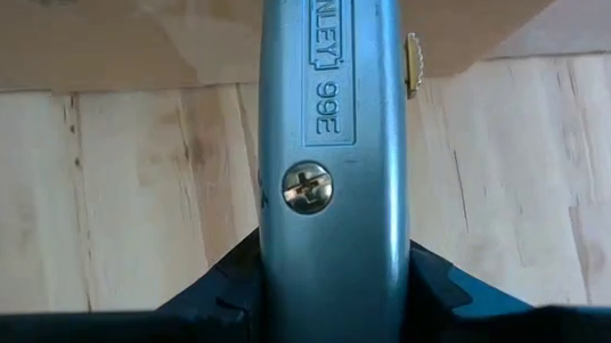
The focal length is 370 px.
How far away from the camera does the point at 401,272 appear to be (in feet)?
0.24

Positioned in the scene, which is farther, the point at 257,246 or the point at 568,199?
the point at 568,199

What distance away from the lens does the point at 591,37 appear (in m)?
0.25

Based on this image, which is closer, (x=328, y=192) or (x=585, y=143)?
(x=328, y=192)

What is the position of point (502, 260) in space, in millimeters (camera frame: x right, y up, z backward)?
(133, -60, -254)

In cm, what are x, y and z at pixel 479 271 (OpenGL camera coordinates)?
(11.8, -6.8, -25.4)

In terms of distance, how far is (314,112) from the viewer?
7.0 centimetres

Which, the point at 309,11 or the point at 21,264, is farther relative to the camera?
the point at 21,264

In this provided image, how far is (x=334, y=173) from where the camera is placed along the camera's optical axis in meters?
0.07

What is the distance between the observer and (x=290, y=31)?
71mm

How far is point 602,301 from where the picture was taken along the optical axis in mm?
251

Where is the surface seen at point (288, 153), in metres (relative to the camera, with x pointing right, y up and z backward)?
(-0.003, 0.003, -0.070)

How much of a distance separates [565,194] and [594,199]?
0.02m

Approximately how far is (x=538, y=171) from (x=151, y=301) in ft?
0.94

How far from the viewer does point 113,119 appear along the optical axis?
0.27 meters

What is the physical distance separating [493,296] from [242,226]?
21.5 centimetres

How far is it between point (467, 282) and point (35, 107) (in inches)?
12.76

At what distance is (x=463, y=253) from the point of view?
0.836ft

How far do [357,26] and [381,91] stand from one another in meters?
0.01

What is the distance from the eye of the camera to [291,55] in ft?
0.23
